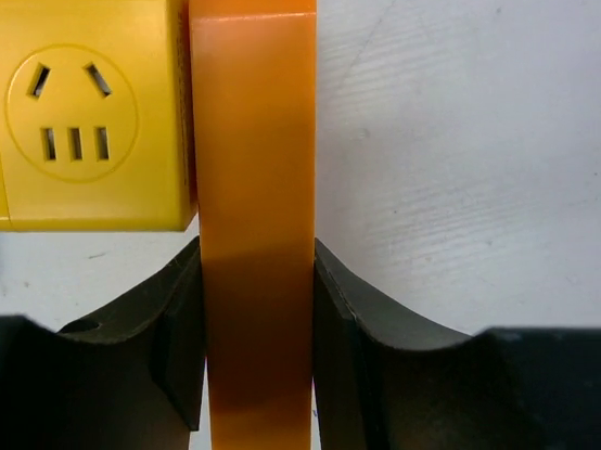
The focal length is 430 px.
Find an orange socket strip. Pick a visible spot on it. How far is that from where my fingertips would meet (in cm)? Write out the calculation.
Where the fingertips would meet: pixel (258, 247), depth ~ 14.9 cm
Orange socket strip: pixel (252, 29), depth ~ 10.0 cm
Forward = object depth - fingertip depth = 10.0 - 14.9 = -4.9 cm
Right of the fingertips ~ -0.1 cm
Down from the fingertips ~ -5.7 cm
Straight-line distance = sqrt(forward**2 + right**2 + down**2) = sqrt((-4.9)**2 + (-0.1)**2 + (-5.7)**2) = 7.5 cm
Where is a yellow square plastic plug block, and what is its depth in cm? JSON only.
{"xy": [60, 78], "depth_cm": 9.4}
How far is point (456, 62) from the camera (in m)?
0.185
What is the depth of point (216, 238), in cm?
11.3
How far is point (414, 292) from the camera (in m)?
0.203
